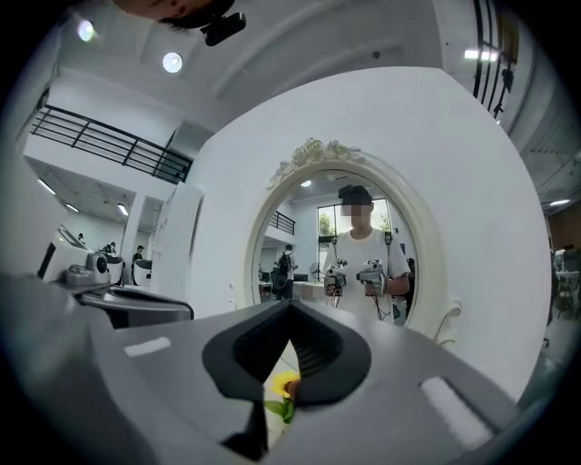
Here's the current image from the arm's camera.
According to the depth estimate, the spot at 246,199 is 0.566 m from the camera.
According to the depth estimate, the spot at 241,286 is 0.418 m from the camera.
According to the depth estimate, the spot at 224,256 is 0.571 m from the camera.
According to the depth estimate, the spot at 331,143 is 0.319 m from the camera.
